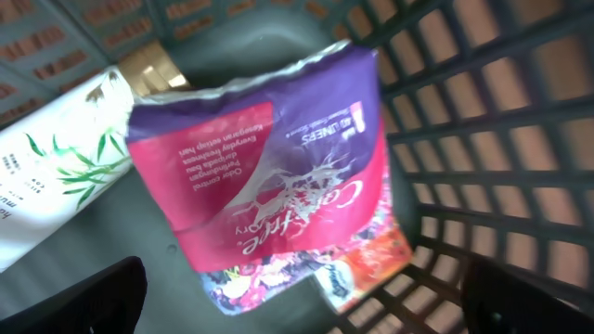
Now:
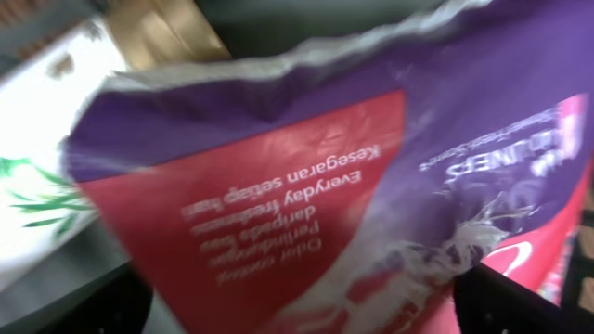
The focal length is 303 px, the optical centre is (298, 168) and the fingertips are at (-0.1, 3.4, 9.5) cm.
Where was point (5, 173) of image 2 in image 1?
[58, 157]
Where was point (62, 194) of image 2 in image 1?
[89, 171]
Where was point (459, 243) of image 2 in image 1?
[314, 175]
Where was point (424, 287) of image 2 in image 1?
[296, 197]
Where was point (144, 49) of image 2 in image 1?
[144, 85]
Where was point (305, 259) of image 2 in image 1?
[234, 178]
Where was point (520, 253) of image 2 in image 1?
[357, 187]
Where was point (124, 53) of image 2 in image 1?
[132, 87]
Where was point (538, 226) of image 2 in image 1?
[361, 170]
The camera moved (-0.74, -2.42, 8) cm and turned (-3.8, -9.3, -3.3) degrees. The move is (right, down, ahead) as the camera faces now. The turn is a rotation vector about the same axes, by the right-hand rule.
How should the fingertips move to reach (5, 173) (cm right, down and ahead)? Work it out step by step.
Same point in image 1: (58, 157)
Lens distortion: small
With the camera's turn undone = (58, 157) rotated by (3.8, 9.3, 3.3) degrees = (130, 128)
Disparity in x = 130 - 5 = 125 px
Pixels from centre = 130 - 298 = -168 px
Depth = (focal length × move right - pixels from centre × move ahead) / disparity = (303 × (-0.74) - (-168) × 8) / 125 = (-224.22 - (-1344)) / 125 = 1119.78 / 125 = 9.0 cm
Right of the camera = (x - centre x) × depth / focal length = (5 - 298) × 9.0 / 303 = -8.7 cm
Down from the camera = (y - centre y) × depth / focal length = (173 - 168) × 9.0 / 303 = 0.1 cm
From the fingertips = (right, down, depth) - fingertips = (-8.7, 0.1, 9.0) - (-0.1, 3.4, 9.5) = (-8.6, -3.3, -0.5) cm
If I closed now, would that point be between the fingertips? no
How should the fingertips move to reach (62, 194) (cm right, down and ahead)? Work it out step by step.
Same point in image 1: (89, 171)
Lens distortion: small
With the camera's turn undone = (89, 171) rotated by (3.8, 9.3, 3.3) degrees = (155, 142)
Disparity in x = 155 - 62 = 93 px
Pixels from centre = 155 - 298 = -143 px
Depth = (focal length × move right - pixels from centre × move ahead) / disparity = (303 × (-0.74) - (-143) × 8) / 93 = (-224.22 - (-1144)) / 93 = 919.78 / 93 = 9.9 cm
Right of the camera = (x - centre x) × depth / focal length = (62 - 298) × 9.9 / 303 = -7.7 cm
Down from the camera = (y - centre y) × depth / focal length = (194 - 168) × 9.9 / 303 = 0.8 cm
From the fingertips = (right, down, depth) - fingertips = (-7.7, 0.8, 9.9) - (-0.1, 3.4, 9.5) = (-7.6, -2.6, 0.4) cm
If I closed now, would that point be between the fingertips? no
